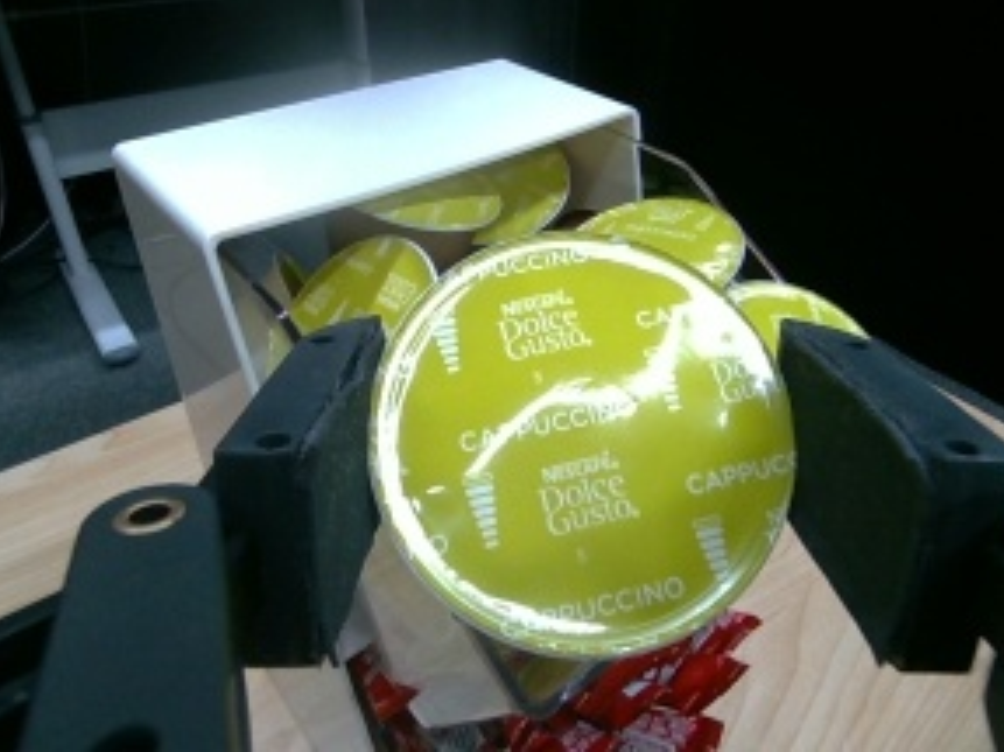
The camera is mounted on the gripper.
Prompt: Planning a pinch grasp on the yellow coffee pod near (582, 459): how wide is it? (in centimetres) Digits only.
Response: 4.5

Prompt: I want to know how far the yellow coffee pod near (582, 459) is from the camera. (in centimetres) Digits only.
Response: 7.9

